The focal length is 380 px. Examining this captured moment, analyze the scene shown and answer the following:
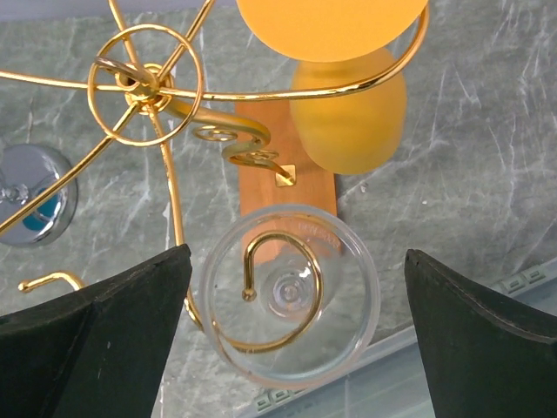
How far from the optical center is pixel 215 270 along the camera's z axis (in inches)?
6.13

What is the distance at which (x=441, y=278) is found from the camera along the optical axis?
0.340 ft

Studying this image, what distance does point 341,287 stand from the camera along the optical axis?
15.0 centimetres

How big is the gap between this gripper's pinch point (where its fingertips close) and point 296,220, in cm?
1.3

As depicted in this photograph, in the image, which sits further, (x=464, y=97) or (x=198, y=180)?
(x=198, y=180)

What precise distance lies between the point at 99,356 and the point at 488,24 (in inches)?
21.21

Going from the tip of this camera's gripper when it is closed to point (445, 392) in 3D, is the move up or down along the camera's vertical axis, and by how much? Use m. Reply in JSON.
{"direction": "down", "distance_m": 0.032}

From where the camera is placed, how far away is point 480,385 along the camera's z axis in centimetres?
7.8

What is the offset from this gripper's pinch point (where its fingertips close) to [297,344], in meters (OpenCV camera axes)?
(0.001, 0.037, 0.004)

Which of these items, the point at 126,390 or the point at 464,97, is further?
the point at 464,97

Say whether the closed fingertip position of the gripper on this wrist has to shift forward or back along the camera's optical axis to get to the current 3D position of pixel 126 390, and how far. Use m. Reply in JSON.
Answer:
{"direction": "back", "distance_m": 0.047}

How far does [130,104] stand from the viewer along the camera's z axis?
0.184 meters

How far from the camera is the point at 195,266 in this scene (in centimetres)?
50.9

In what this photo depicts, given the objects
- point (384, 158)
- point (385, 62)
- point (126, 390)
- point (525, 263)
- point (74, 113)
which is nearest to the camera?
point (126, 390)

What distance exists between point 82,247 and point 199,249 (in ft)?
0.568

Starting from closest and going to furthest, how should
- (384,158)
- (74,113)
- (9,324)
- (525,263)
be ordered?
(9,324) < (384,158) < (525,263) < (74,113)

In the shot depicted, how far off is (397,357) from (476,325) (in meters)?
0.276

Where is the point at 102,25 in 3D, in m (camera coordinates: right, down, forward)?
(-0.254, -0.265, 0.564)

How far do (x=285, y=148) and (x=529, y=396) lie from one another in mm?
427

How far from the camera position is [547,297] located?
11.66 inches

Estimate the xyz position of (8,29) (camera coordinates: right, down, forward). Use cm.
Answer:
(-40.6, -27.1, 59.8)

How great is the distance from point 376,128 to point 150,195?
385 mm

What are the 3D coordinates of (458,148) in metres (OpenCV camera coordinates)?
(0.221, -0.074, 0.447)

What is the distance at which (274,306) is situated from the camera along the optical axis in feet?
0.509

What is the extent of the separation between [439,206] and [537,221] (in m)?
0.114

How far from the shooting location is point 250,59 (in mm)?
512

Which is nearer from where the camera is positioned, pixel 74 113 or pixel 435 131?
pixel 435 131
